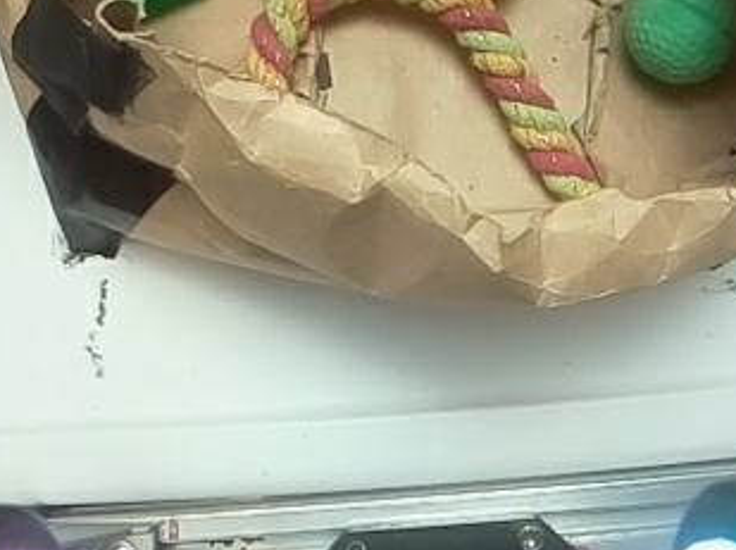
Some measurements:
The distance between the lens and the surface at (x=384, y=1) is 30.1 centimetres.
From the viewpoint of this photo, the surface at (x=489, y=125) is 29.7 centimetres away.
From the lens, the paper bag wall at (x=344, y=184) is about 19.0 centimetres away.
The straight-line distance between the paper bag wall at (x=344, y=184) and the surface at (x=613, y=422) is 16.2 centimetres.
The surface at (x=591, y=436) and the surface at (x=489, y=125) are 12.3 centimetres apart.
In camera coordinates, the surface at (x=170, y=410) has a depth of 29.3 centimetres.
